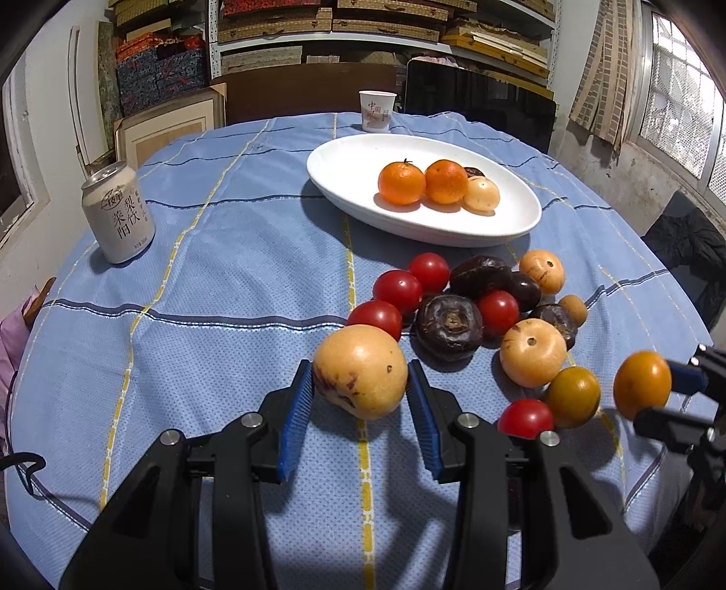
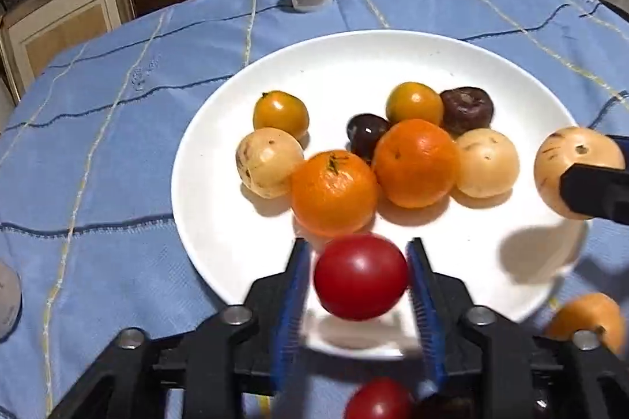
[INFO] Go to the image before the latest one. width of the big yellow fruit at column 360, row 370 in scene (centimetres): 3.9
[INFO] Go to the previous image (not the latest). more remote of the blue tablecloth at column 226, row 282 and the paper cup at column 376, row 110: paper cup
